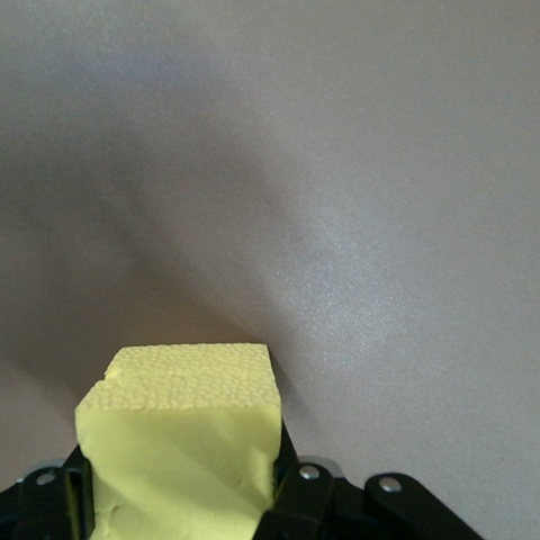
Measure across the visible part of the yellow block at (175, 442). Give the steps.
Real size ≈ 5.6 cm
Endpoints: (79, 442), (279, 442)
Apparent size = 279 - 79 = 200 px
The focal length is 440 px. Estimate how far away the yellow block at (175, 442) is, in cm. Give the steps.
Distance from the camera = focal length × real size / apparent size = 440 × 5.6 / 200 = 12.3 cm
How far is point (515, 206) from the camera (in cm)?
16.3
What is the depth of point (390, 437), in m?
0.176
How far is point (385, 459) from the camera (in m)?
0.178
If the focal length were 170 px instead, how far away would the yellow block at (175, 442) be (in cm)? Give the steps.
Distance from the camera = focal length × real size / apparent size = 170 × 5.6 / 200 = 4.8 cm
